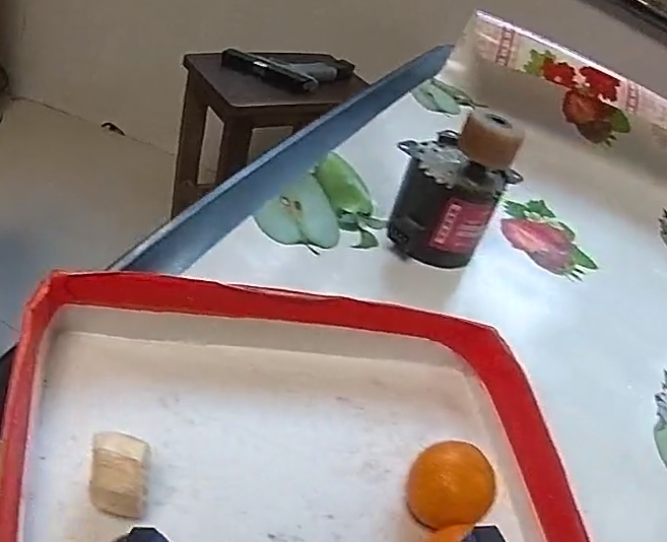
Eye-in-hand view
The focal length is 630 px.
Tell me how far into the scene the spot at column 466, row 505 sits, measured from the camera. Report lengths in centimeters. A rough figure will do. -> The spot at column 466, row 505 sits about 21 centimeters away.
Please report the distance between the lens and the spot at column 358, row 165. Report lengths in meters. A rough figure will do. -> Maybe 0.40 meters.
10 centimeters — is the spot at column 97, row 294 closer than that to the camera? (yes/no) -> no
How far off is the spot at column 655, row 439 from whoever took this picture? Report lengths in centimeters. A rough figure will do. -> 31 centimeters.
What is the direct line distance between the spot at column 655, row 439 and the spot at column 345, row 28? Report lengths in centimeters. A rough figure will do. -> 132 centimeters or so.
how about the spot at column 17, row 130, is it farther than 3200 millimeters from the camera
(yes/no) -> no
